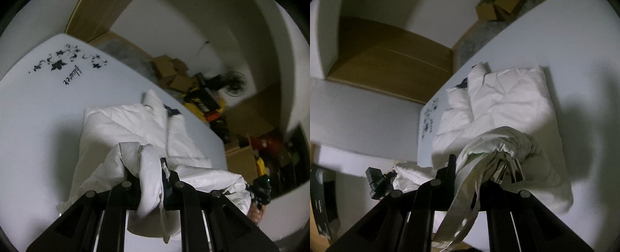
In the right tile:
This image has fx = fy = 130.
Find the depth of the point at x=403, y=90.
~100.8 cm
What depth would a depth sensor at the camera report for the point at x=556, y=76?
~20.7 cm
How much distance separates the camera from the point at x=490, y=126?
~31.6 cm
